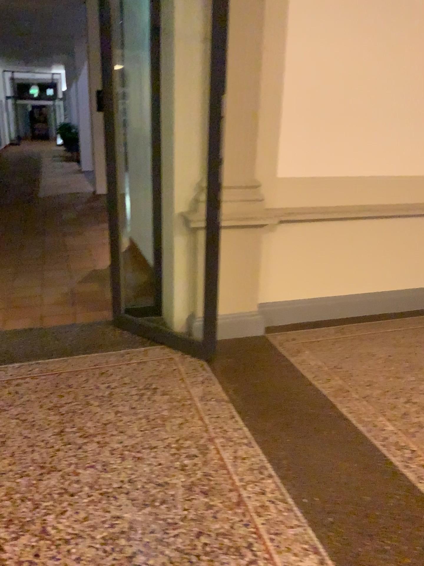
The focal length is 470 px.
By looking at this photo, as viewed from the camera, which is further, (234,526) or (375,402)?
(375,402)

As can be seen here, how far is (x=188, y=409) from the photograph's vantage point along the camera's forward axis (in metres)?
2.49

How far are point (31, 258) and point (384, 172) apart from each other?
355 centimetres

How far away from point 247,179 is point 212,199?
1.92 feet

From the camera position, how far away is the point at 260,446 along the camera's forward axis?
2.22 m

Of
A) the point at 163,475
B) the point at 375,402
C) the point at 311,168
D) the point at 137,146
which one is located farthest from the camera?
the point at 137,146

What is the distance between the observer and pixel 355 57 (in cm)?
323

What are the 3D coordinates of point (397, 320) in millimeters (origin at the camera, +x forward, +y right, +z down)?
(3771, 1488, 349)

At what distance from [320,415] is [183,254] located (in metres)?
1.34

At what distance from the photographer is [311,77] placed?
3.17 meters

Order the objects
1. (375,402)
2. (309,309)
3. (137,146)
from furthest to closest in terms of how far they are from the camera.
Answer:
1. (137,146)
2. (309,309)
3. (375,402)

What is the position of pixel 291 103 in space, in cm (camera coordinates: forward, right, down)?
(317, 54, -116)

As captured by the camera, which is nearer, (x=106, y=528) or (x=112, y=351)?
(x=106, y=528)

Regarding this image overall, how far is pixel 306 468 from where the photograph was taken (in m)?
2.08

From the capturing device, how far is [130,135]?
4.86 metres

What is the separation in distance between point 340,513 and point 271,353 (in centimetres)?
138

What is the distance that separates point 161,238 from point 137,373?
3.16ft

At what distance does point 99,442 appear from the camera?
2199mm

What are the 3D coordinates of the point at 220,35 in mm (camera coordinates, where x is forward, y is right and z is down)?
(2818, 58, -1439)

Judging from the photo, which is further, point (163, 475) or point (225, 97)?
point (225, 97)

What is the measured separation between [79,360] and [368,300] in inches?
91.1

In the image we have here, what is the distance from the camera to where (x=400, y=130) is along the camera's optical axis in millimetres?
3518

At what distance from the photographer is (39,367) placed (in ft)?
9.32
